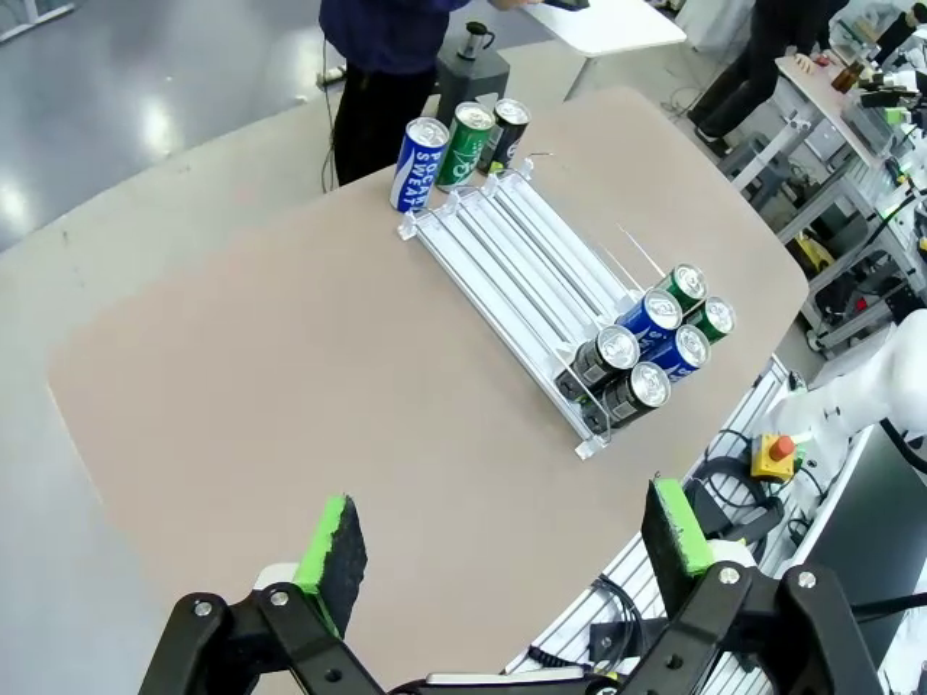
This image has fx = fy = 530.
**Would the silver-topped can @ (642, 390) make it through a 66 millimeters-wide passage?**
yes

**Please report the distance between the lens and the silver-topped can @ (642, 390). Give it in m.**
0.533 meters

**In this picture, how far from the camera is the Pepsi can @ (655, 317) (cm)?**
55.6 centimeters

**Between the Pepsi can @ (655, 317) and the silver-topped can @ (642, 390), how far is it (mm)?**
85 millimeters

